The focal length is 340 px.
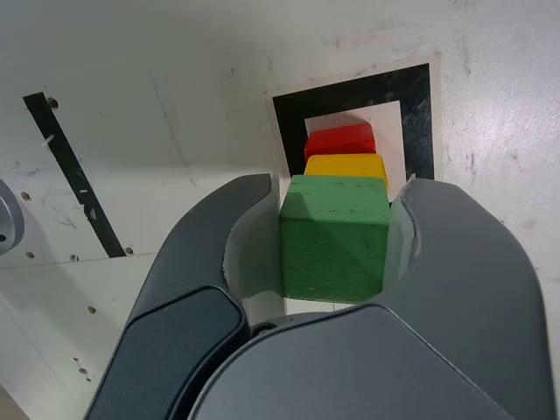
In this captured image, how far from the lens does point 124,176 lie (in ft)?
0.905

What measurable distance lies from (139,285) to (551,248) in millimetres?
344

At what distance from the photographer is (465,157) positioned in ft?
0.723

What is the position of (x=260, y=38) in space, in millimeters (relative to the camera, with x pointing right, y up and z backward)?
(-11, 106, -211)

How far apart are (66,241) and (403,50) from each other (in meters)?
0.326

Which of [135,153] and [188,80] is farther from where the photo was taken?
[135,153]

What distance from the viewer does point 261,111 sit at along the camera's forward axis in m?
0.231

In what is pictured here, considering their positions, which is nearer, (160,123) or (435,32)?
(435,32)

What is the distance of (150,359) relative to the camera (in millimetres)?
62

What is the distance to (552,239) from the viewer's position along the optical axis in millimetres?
235

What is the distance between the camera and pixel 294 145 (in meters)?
0.238

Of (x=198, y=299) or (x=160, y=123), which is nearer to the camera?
(x=198, y=299)

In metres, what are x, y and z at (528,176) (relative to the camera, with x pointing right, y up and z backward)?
(0.162, 0.022, -0.219)

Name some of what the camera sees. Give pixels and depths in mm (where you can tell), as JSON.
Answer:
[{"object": "red cube", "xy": [340, 140], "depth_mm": 199}, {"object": "green cube", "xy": [334, 234]}, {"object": "yellow cube", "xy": [346, 166]}]

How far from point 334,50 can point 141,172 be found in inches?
6.73

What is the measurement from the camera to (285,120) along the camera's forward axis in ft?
0.758

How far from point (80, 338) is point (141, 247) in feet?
0.573

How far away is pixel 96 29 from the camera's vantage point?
226 millimetres
